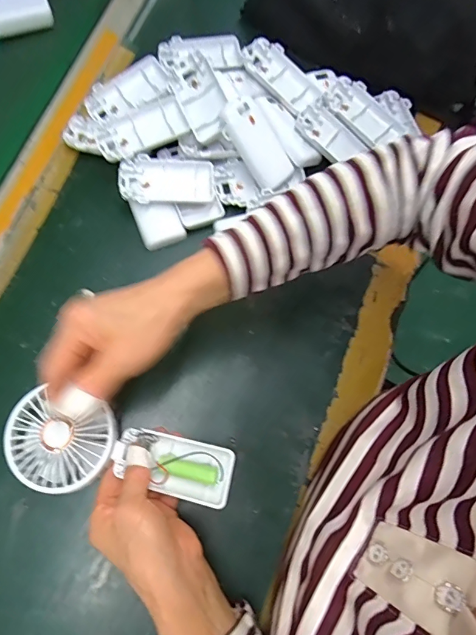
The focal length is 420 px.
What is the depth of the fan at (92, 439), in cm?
34.3
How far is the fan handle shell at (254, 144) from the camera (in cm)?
42.7
